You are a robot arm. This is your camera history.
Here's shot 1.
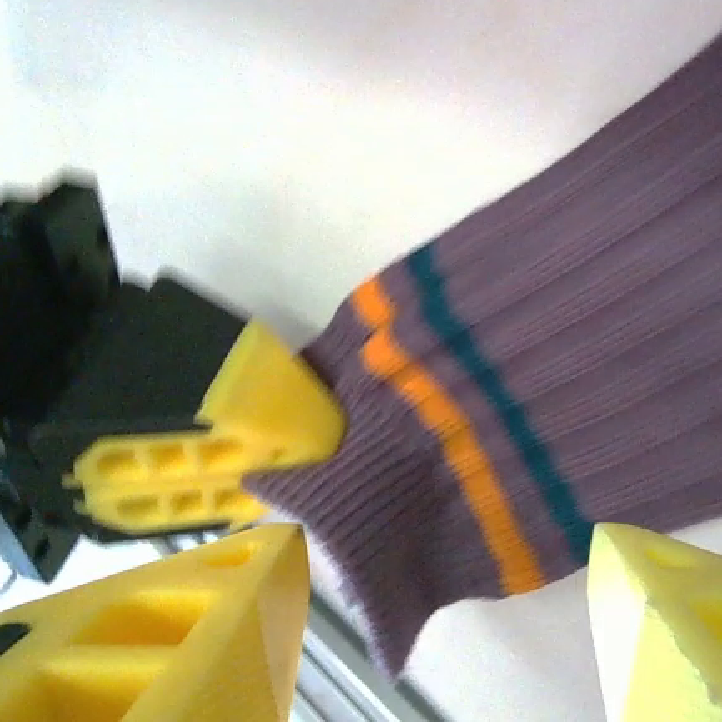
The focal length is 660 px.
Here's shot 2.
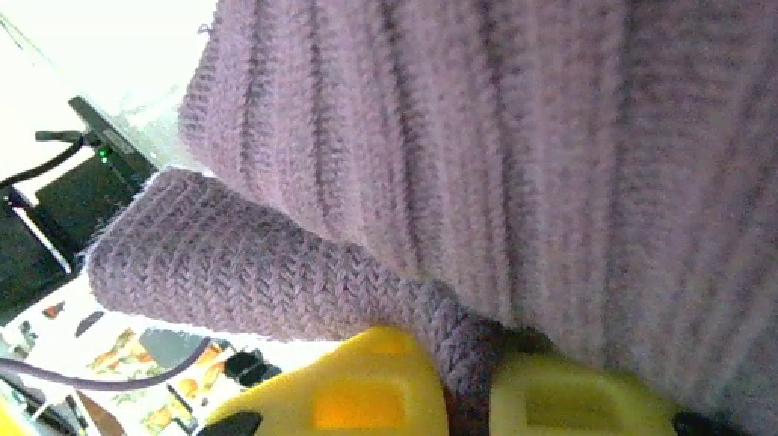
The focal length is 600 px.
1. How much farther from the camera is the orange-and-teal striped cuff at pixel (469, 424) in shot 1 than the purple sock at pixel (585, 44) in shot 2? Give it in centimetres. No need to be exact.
13 cm
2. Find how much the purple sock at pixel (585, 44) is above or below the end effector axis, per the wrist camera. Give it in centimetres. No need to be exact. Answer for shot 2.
up by 6 cm
